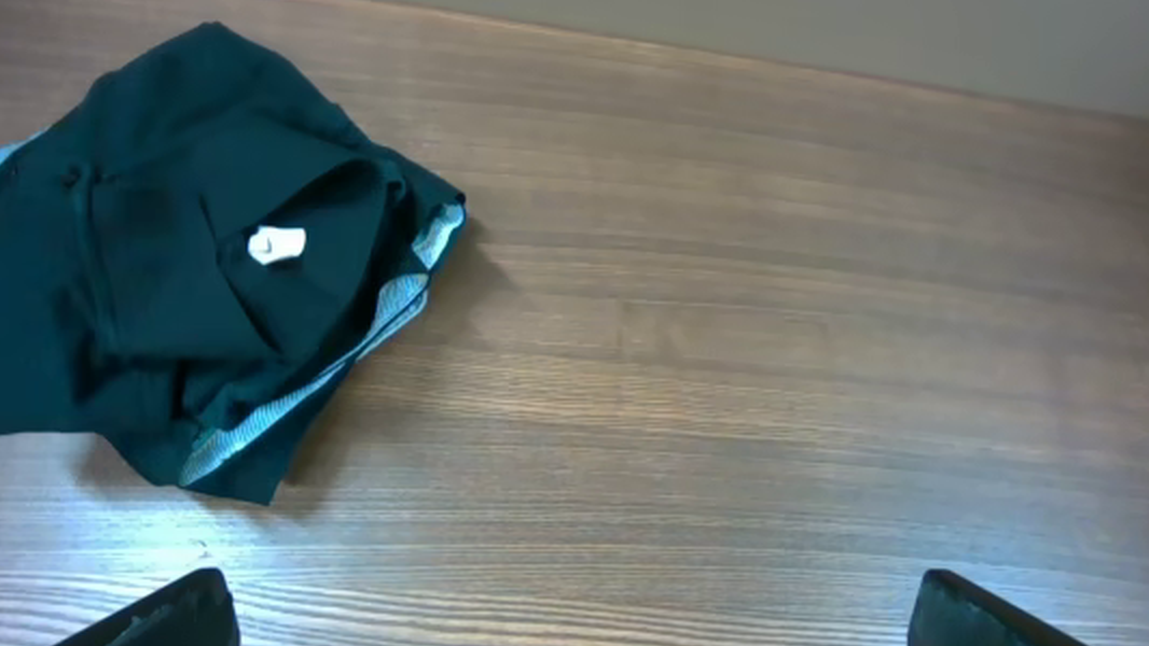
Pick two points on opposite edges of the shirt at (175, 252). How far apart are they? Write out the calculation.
True size ≈ 26.9 cm
Opposite edges: (32, 432), (309, 85)
Apparent size = sqrt((309 - 32)^2 + (432 - 85)^2) = 444 px
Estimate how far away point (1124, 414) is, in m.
0.571
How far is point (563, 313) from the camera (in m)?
0.525
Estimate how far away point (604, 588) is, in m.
0.453
